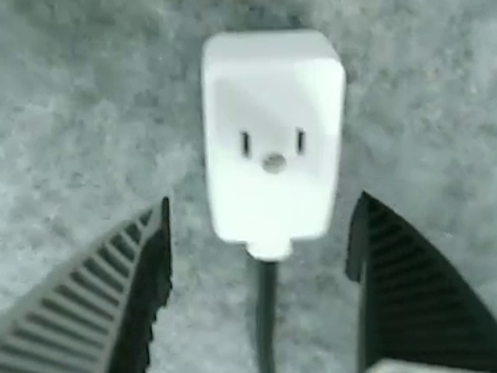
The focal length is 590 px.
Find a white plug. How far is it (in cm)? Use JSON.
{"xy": [272, 86], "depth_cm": 13.6}
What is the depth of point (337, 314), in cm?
18.5
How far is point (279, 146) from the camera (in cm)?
14.2
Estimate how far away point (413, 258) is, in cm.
10.3
